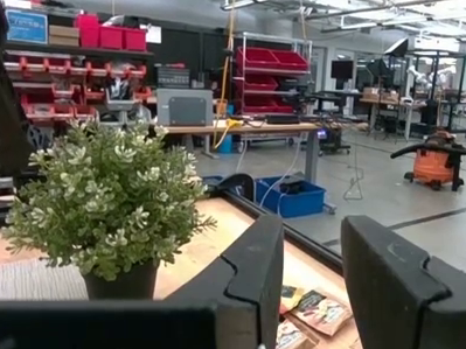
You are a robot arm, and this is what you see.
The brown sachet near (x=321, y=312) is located 370 millimeters from the end effector's fingertips.
